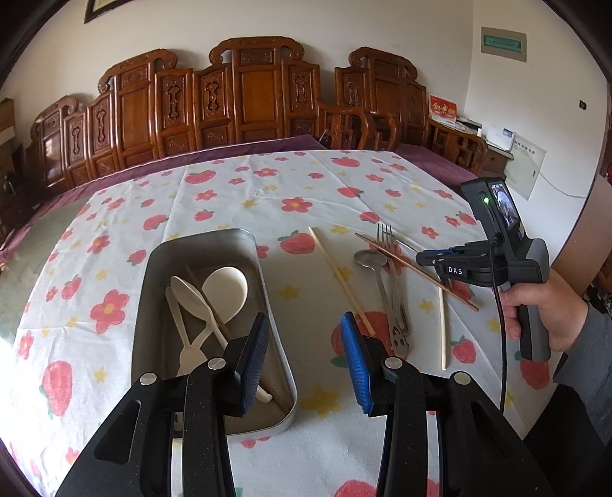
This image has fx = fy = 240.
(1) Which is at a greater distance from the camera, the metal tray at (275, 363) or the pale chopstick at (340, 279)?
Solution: The pale chopstick
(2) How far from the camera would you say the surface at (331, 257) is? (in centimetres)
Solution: Around 30.9 cm
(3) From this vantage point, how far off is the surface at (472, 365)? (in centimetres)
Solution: Around 19.1 cm
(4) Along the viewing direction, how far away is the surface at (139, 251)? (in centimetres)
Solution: Around 30.1 cm
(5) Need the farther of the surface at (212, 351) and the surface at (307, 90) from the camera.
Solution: The surface at (307, 90)
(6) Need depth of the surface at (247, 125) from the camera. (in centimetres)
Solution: Around 108.0 cm
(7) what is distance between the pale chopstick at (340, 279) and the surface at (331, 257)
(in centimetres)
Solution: Around 4.2 cm
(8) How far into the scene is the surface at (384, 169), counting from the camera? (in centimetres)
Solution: Around 58.0 cm
